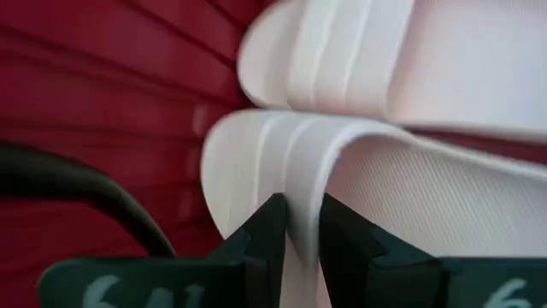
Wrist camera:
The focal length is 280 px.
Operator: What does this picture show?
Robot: A close-up of black gripper fingers at a curved white piece with ridges, with another white piece behind it and a ribbed red surface to the left.
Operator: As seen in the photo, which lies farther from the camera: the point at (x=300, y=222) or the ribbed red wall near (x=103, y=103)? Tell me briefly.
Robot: I think the ribbed red wall near (x=103, y=103).
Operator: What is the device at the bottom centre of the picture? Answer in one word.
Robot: Gripper
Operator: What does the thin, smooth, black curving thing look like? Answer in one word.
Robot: Cable
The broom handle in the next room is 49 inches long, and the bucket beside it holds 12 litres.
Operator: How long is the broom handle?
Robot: The broom handle is 49 inches long.
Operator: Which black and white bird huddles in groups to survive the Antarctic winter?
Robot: The emperor penguin
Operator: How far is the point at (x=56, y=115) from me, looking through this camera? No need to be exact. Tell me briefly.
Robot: Close to 12cm.
